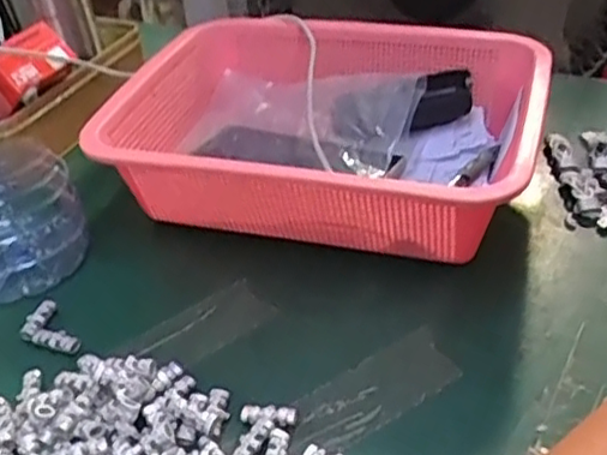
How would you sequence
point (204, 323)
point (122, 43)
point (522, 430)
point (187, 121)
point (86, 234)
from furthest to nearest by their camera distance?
1. point (122, 43)
2. point (187, 121)
3. point (86, 234)
4. point (204, 323)
5. point (522, 430)

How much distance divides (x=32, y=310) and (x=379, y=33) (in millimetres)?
337

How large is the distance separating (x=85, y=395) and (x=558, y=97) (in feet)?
1.533

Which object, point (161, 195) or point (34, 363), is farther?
point (161, 195)

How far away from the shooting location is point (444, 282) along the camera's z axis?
1.569 feet

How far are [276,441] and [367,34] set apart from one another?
350mm

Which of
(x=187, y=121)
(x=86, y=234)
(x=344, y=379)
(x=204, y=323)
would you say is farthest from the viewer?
(x=187, y=121)

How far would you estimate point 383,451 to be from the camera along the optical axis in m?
0.381

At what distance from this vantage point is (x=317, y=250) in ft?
1.672

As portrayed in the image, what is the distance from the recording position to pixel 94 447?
0.381 m

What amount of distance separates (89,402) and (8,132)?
0.270 m

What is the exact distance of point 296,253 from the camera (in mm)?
512

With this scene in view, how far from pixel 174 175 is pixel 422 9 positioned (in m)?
0.337

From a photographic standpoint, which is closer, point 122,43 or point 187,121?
point 187,121

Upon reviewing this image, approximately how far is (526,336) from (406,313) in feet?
0.239

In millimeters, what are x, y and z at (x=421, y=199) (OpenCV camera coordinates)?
(69, -16, 429)

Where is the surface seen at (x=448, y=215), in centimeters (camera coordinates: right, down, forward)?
(8.4, -0.7, 43.2)

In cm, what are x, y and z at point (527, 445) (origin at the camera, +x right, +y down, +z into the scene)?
(11.6, 11.3, 38.1)

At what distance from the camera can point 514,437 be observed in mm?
384

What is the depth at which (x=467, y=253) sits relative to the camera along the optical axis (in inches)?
18.50

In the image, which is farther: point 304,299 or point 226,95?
point 226,95

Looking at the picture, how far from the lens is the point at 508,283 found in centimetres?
47.6

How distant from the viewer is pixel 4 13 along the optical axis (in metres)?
0.638
